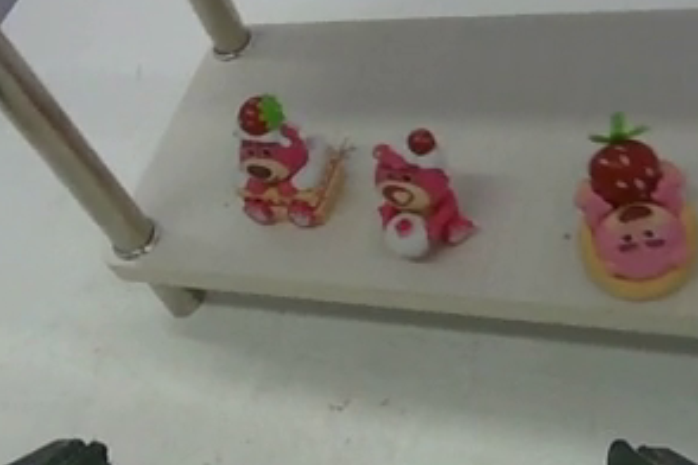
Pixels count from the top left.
If the strawberry-topped pink cake toy near column 639, row 240 were stacked directly on top of the strawberry-topped pink bear toy near column 286, row 169, which way would the strawberry-topped pink cake toy near column 639, row 240 have to shift sideways in the image: right or left?
=> Left
If the strawberry-topped pink cake toy near column 639, row 240 is nudged a bit to the left in the camera view, does the horizontal gap between it and the strawberry-topped pink bear toy near column 286, row 169 shrink?
=> Yes
